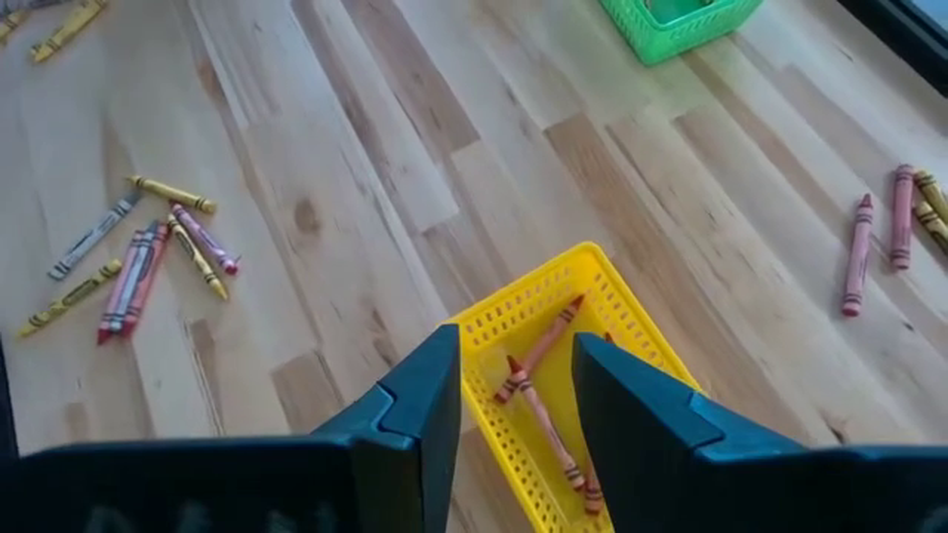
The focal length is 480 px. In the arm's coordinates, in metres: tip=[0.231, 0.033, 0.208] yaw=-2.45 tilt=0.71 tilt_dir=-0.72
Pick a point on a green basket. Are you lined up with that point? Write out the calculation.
Green basket: at (659, 39)
Where the gripper would land if lowered vertically: (544, 406)
Error right in the picture ≈ 0.094 m
Error up in the picture ≈ 0.256 m
Picture right, in the arm's axes = (cos(yaw), sin(yaw)) = (cos(-2.45), sin(-2.45)) = (-0.770, -0.638)
Picture up, in the arm's axes = (-sin(yaw), cos(yaw)) = (0.638, -0.770)
Move = error right · picture right + error up · picture up = 0.094 · (-0.770, -0.638) + 0.256 · (0.638, -0.770) = (0.091, -0.257) m
Target = tip + move = (0.231, 0.033) + (0.091, -0.257) = (0.322, -0.224) m
Length of the move = √(0.091² + (-0.257)²) = 0.273 m
Lined up (within 0.02 m)? 0.273 ≥ 0.02, so no
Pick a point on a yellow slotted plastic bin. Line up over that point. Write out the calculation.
Yellow slotted plastic bin: at (508, 319)
Where the gripper would land if lowered vertically: (544, 406)
Error right in the picture ≈ -0.021 m
Error up in the picture ≈ 0.055 m
Picture right, in the arm's axes = (cos(yaw), sin(yaw)) = (cos(-2.45), sin(-2.45)) = (-0.770, -0.638)
Picture up, in the arm's axes = (-sin(yaw), cos(yaw)) = (0.638, -0.770)
Move = error right · picture right + error up · picture up = -0.021 · (-0.770, -0.638) + 0.055 · (0.638, -0.770) = (0.051, -0.029) m
Target = tip + move = (0.231, 0.033) + (0.051, -0.029) = (0.282, 0.004) m
Length of the move = √(0.051² + (-0.029)²) = 0.059 m
Lined up to begin with (within 0.02 m)? 0.059 ≥ 0.02, so no
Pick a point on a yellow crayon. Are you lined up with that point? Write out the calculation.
Yellow crayon: at (83, 289)
Where the gripper would land if lowered vertically: (544, 406)
Error right in the picture ≈ -0.354 m
Error up in the picture ≈ 0.087 m
Picture right, in the arm's axes = (cos(yaw), sin(yaw)) = (cos(-2.45), sin(-2.45)) = (-0.770, -0.638)
Picture up, in the arm's axes = (-sin(yaw), cos(yaw)) = (0.638, -0.770)
Move = error right · picture right + error up · picture up = -0.354 · (-0.770, -0.638) + 0.087 · (0.638, -0.770) = (0.328, 0.159) m
Target = tip + move = (0.231, 0.033) + (0.328, 0.159) = (0.559, 0.192) m
Length of the move = √(0.328² + 0.159²) = 0.365 m
Lined up (within 0.02 m)? 0.365 ≥ 0.02, so no
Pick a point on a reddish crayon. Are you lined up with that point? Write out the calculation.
Reddish crayon: at (864, 213)
Where the gripper would land if lowered vertically: (544, 406)
Error right in the picture ≈ 0.226 m
Error up in the picture ≈ 0.129 m
Picture right, in the arm's axes = (cos(yaw), sin(yaw)) = (cos(-2.45), sin(-2.45)) = (-0.770, -0.638)
Picture up, in the arm's axes = (-sin(yaw), cos(yaw)) = (0.638, -0.770)
Move = error right · picture right + error up · picture up = 0.226 · (-0.770, -0.638) + 0.129 · (0.638, -0.770) = (-0.092, -0.244) m
Target = tip + move = (0.231, 0.033) + (-0.092, -0.244) = (0.139, -0.211) m
Length of the move = √((-0.092)² + (-0.244)²) = 0.261 m
Lined up (within 0.02 m)? 0.261 ≥ 0.02, so no
